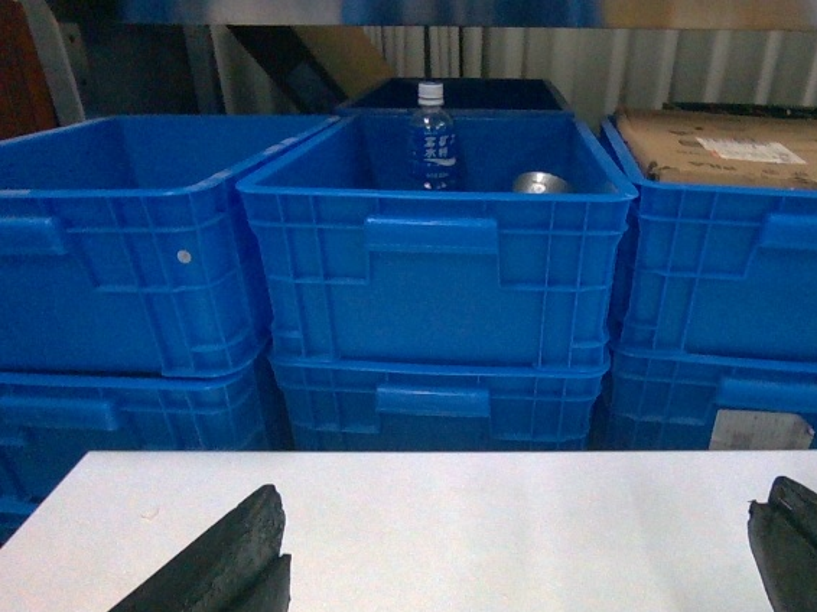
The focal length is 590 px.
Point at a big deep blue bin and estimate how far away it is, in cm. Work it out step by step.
Location: (485, 274)
Edges: (257, 235), (617, 243)
Apparent size = √((617 - 257)² + (243 - 235)²) = 360 px
Actual size ≈ 28.7 cm
Distance from the camera = focal length × actual size / apparent size = 590 × 28.7 / 360 = 47.0 cm
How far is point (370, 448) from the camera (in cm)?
57.9
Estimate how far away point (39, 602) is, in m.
0.376
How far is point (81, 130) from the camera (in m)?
0.672
